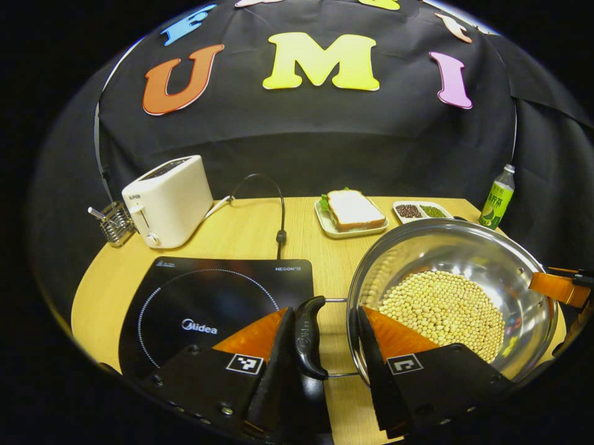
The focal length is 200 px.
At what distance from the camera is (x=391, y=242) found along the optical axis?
0.189 meters

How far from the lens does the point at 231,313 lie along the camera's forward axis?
179 millimetres

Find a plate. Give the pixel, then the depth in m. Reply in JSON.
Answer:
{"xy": [359, 233], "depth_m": 0.345}

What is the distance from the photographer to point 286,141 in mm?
524

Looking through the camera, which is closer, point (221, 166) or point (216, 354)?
point (216, 354)

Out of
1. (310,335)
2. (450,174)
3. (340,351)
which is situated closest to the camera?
(310,335)

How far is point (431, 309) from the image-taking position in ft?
0.524

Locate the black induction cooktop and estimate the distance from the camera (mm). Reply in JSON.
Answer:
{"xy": [208, 303], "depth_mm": 192}

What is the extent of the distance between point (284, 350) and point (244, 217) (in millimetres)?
395

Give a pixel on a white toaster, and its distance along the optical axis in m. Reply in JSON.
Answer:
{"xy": [168, 198], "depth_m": 0.312}

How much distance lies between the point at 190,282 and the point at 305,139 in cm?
49.0

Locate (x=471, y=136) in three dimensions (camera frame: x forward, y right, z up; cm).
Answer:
(41.1, 57.5, 34.7)

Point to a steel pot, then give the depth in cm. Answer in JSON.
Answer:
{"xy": [481, 253], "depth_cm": 17.7}

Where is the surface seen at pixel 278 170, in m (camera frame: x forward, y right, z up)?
(0.571, -0.060, 0.174)

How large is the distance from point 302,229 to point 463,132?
0.643 metres

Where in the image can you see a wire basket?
(112,222)

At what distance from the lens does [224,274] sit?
0.755ft

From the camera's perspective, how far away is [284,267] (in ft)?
0.765

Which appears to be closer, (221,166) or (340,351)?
(340,351)

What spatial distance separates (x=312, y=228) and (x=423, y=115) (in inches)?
20.89

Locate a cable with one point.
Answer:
(281,238)

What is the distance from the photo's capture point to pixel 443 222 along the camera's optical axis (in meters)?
0.197

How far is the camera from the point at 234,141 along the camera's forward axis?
0.516m
